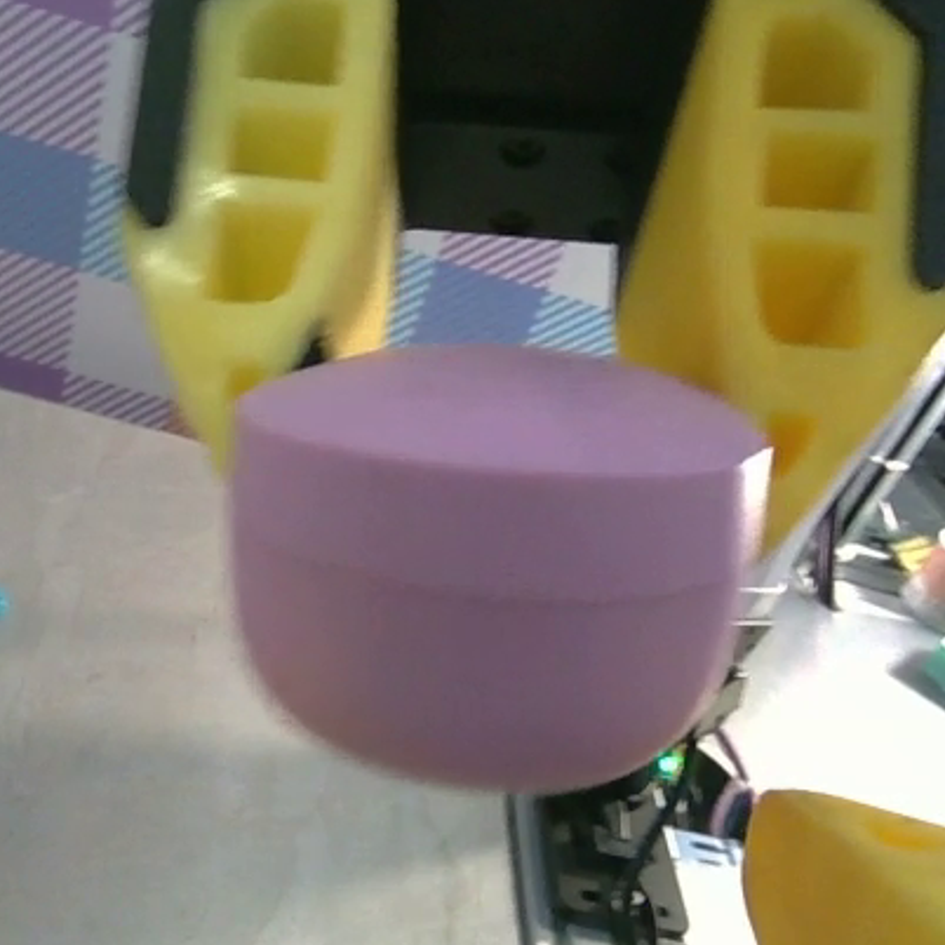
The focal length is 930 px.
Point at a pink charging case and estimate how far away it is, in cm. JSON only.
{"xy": [494, 541], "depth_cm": 5.2}
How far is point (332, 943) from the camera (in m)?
0.395
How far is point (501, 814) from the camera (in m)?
0.480
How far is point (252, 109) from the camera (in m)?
0.094
